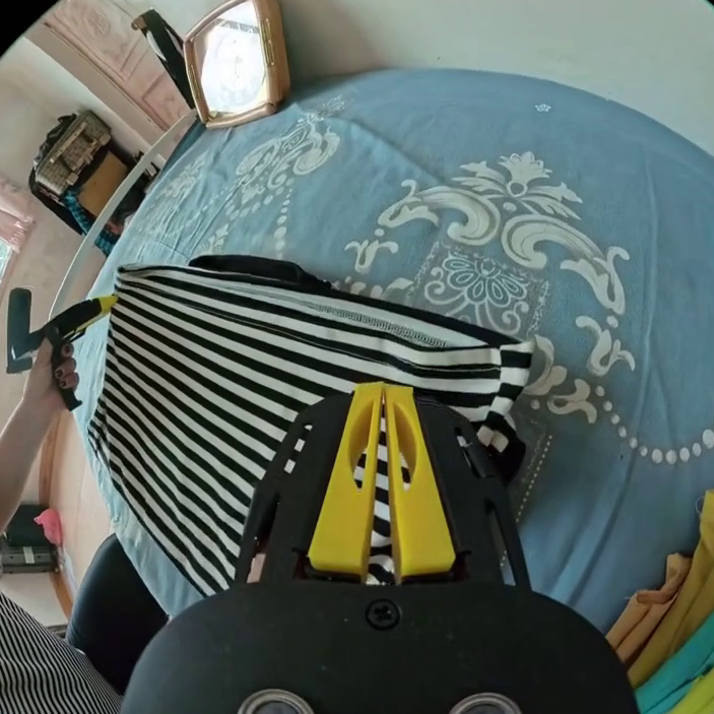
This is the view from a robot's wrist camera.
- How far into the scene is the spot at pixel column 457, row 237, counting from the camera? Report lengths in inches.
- Approximately 10.9 inches
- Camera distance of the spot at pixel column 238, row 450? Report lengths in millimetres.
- Approximately 283 millimetres
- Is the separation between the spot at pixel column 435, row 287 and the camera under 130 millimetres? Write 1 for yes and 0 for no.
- 0
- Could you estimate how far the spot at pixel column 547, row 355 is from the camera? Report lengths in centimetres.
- Approximately 20.6 centimetres
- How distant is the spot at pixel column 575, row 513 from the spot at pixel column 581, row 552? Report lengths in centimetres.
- Approximately 3.4 centimetres
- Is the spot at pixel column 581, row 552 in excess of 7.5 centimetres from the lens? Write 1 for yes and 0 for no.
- 1
